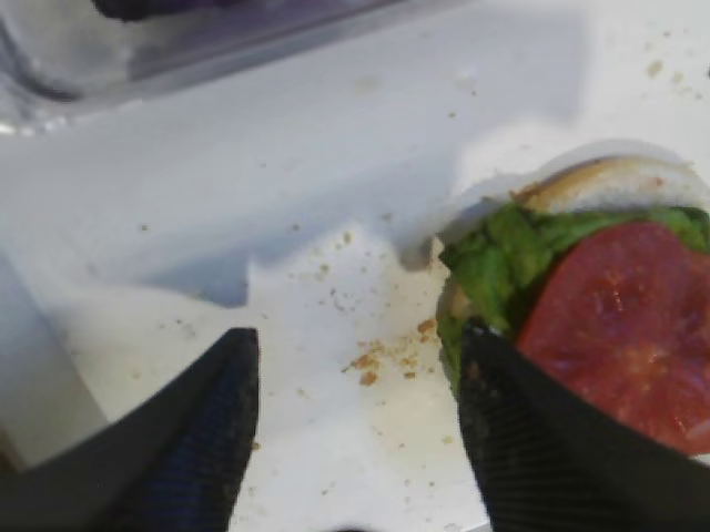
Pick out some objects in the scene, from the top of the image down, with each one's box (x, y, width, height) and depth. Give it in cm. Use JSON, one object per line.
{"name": "clear plastic container", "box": [0, 0, 433, 133], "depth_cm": 11.2}
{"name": "bread slice", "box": [450, 157, 260, 162], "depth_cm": 14.3}
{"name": "green lettuce", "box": [438, 203, 272, 180], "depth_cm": 14.0}
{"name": "red tomato slice", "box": [518, 223, 192, 231], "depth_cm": 14.4}

